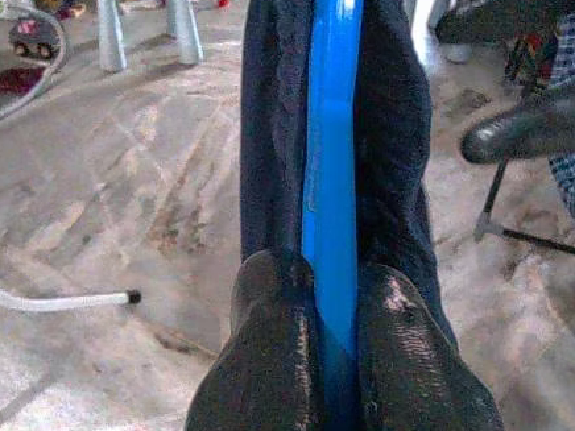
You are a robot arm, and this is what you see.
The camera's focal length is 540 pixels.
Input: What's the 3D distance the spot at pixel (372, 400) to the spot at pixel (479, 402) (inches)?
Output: 0.5 inches.
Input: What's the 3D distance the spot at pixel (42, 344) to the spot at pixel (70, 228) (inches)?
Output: 12.3 inches.
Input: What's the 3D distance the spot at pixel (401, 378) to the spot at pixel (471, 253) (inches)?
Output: 47.3 inches.
